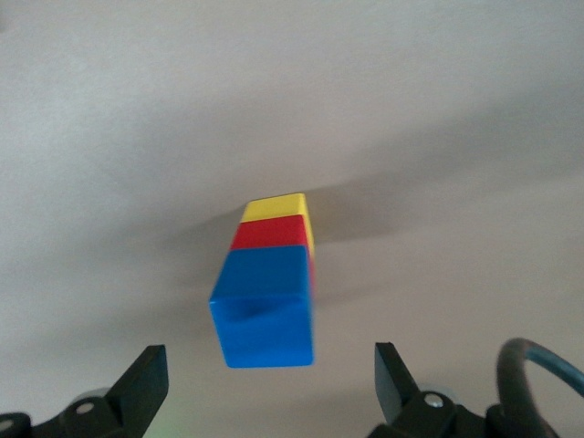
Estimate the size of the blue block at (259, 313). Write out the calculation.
Actual size ~ 6.9 cm
Opposite edges: (257, 248), (262, 365)
Size in the image = sqrt((262 - 257)**2 + (365 - 248)**2) = 117 px
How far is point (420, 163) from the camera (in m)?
0.287
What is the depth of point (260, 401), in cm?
43.0
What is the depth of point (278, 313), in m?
0.174
